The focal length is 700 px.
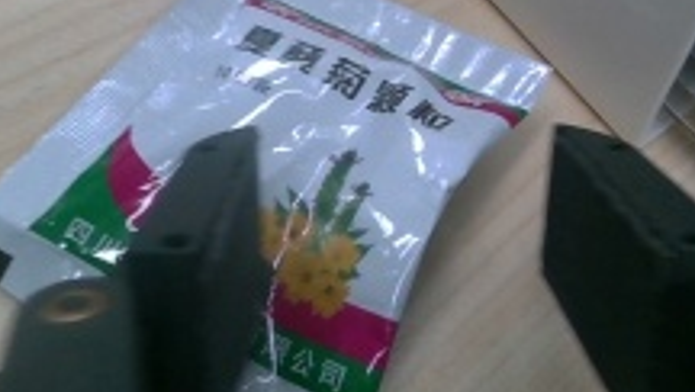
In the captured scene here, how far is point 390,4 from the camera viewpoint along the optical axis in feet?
0.442

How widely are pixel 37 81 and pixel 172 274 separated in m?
0.075

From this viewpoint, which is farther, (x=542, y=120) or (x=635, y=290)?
(x=542, y=120)

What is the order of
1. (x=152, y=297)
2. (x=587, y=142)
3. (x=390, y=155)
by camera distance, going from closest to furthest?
(x=152, y=297), (x=587, y=142), (x=390, y=155)

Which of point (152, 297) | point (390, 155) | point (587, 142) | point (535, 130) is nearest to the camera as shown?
point (152, 297)

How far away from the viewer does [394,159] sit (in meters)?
0.113

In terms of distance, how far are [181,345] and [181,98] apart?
0.197ft

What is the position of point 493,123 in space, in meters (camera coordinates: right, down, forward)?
(0.025, -0.012, 0.118)

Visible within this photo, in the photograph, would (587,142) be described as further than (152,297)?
Yes

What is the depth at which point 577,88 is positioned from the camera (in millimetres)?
142

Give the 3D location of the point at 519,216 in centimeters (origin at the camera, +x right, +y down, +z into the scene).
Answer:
(3.2, 0.4, 13.1)

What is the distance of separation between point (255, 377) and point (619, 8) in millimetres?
88

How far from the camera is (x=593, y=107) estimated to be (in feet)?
0.464

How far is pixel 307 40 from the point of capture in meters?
0.127

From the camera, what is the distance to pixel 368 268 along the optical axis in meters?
0.105

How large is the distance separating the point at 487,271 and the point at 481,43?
0.043 meters

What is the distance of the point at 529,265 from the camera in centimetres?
12.7

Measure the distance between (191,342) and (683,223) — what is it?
2.03 inches

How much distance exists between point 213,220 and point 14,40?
8.0 cm

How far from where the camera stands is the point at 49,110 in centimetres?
12.4

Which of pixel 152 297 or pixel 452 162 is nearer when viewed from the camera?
pixel 152 297

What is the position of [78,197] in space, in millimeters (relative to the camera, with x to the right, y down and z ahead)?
(-43, 0, 111)

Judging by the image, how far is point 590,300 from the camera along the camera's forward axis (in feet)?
0.276
